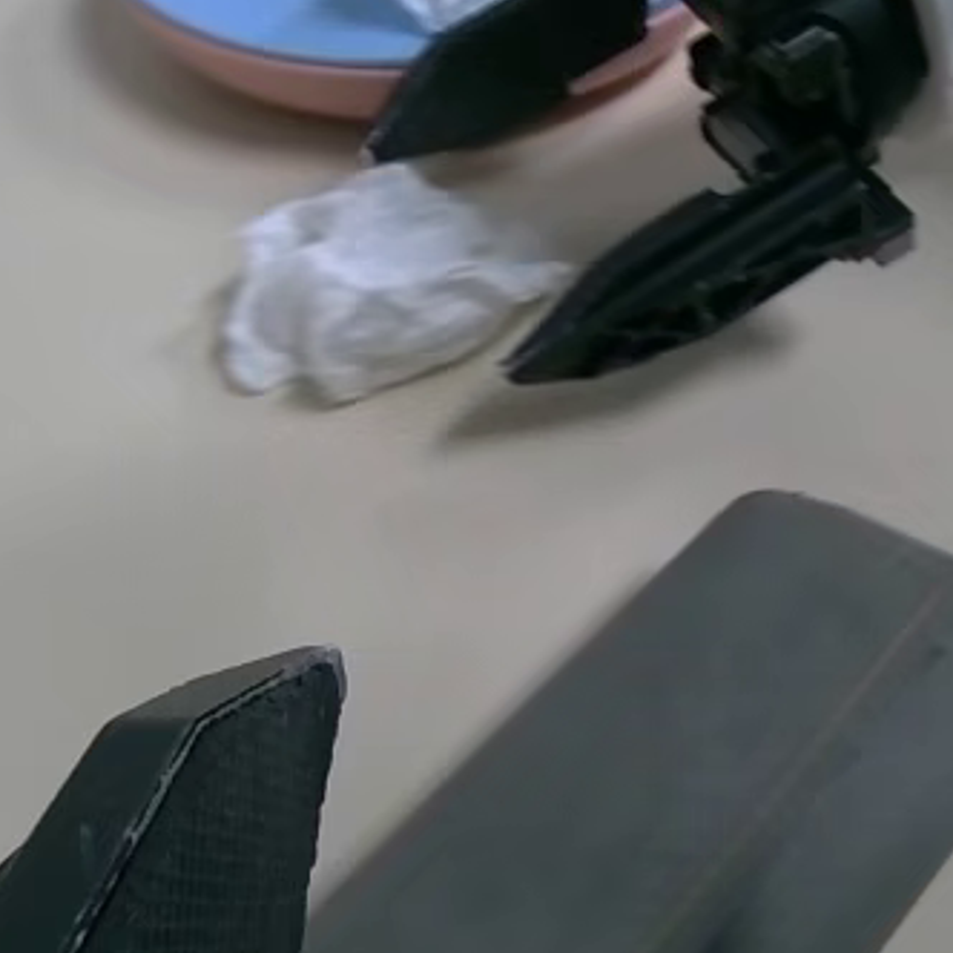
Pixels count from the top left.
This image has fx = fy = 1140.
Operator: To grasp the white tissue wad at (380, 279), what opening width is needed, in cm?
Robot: 4 centimetres.
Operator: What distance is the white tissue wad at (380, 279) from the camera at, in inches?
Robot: 10 inches.
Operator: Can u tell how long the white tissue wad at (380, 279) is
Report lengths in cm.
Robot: 7 centimetres.
